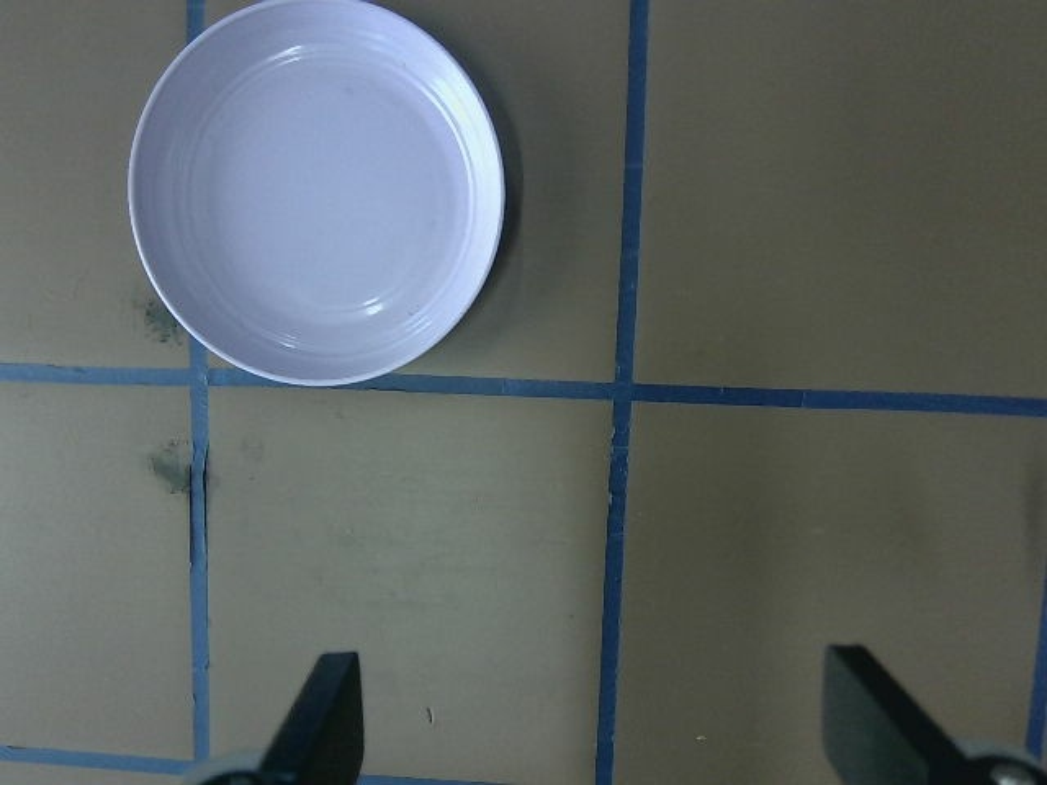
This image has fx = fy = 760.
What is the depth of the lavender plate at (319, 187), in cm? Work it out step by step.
True span ≈ 19.9 cm
Opposite edges: (128, 193), (504, 193)
Apparent span = 504 - 128 = 376 px
Distance from the camera = focal length · true span / apparent span = 760 · 19.9 / 376 = 40.2 cm
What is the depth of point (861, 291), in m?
0.404
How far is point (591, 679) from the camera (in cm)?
43.3
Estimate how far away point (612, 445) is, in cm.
42.0
